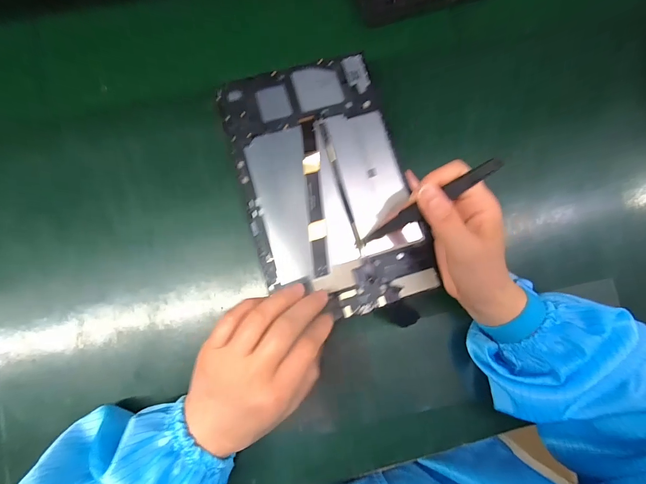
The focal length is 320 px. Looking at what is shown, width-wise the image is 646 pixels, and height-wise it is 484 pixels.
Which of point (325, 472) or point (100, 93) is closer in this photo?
point (325, 472)

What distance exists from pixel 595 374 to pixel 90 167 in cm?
45.8

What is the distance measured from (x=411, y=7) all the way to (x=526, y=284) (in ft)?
1.006

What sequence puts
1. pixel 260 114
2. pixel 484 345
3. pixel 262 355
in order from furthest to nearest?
pixel 260 114
pixel 484 345
pixel 262 355

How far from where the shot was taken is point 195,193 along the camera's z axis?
0.311 meters

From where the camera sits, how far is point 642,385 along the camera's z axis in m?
0.241

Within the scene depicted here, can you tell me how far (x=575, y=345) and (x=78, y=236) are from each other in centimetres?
42.8

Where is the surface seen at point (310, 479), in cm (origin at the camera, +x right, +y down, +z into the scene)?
(-1.1, 21.1, 28.3)

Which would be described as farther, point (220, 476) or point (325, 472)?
point (325, 472)

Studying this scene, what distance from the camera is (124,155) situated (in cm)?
31.5

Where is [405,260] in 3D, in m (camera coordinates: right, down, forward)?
(0.076, 0.017, 0.293)

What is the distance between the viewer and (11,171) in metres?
0.296

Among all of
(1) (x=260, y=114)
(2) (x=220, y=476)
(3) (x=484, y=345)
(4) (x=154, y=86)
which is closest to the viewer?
(2) (x=220, y=476)

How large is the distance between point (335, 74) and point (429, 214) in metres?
0.178

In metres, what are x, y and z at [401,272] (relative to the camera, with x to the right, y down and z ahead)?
(0.072, 0.028, 0.291)

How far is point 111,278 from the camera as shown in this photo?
0.298m

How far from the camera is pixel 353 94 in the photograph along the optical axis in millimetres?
310

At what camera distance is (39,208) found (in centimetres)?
29.5

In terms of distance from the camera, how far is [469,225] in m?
0.243

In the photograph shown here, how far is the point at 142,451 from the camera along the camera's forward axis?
8.62 inches

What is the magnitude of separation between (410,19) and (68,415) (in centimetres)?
51.0

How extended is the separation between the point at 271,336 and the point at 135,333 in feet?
0.510

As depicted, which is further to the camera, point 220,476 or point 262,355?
point 220,476
